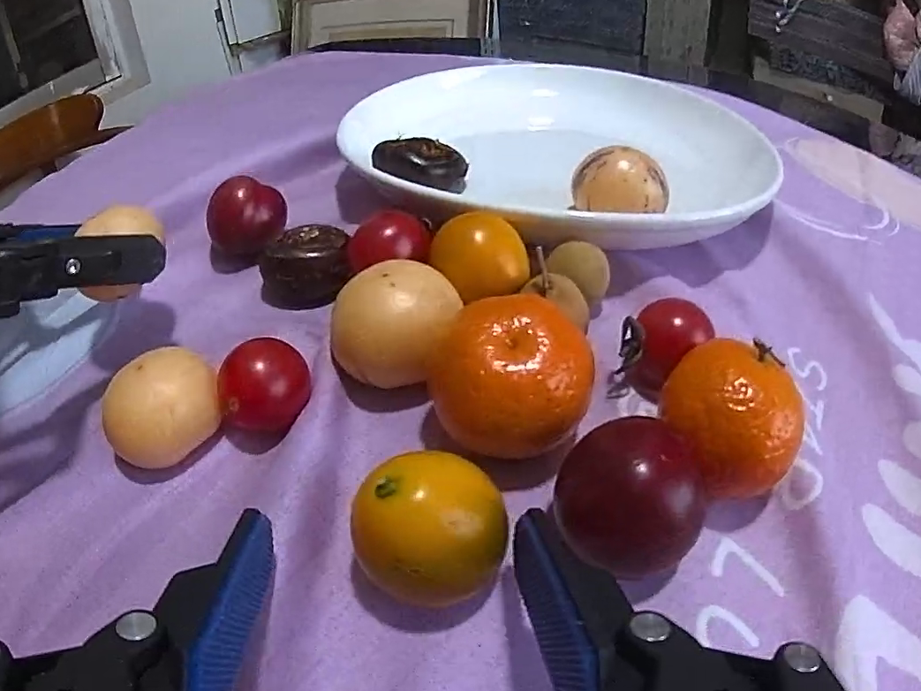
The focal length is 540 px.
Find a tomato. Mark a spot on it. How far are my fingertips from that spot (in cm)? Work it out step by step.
Where the fingertips would meet: pixel (395, 537), depth ≈ 12.9 cm
Tomato: pixel (264, 377), depth ≈ 16.8 cm
Ahead = object depth − fingertip depth = 16.8 − 12.9 = 3.9 cm
Right of the fingertips ≈ -4.1 cm
Down from the fingertips ≈ -4.0 cm
Distance = √(ahead² + right² + down²) = √(3.9² + (-4.1)² + (-4.0)²) = 6.9 cm
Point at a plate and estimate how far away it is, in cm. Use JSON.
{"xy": [524, 126], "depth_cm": 33.8}
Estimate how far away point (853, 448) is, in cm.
13.8
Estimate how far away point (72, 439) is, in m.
0.19
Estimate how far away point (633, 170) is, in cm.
20.7
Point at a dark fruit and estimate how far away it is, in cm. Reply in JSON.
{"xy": [631, 505], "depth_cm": 11.3}
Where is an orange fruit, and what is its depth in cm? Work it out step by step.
Location: (514, 369)
Edge pixels: (429, 375), (593, 375)
Span in pixels = 593 − 429 = 164 px
Physical span ≈ 4.6 cm
Distance from the camera = focal length × physical span / span in pixels = 540 × 4.6 / 164 = 15.1 cm
